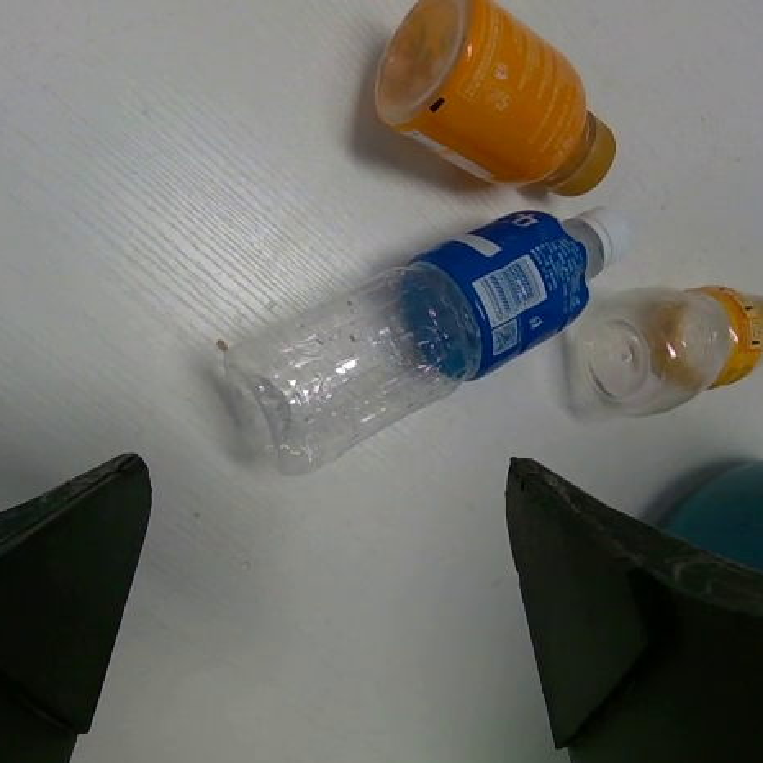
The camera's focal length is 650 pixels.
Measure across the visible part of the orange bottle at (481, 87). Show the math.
Actual span ≈ 12.0 cm
Opposite edges: (393, 36), (609, 160)
Span in pixels = sqrt((609 - 393)^2 + (160 - 36)^2) = 249 px
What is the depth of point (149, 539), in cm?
29.0
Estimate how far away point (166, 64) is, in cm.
27.7
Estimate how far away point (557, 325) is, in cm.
29.5
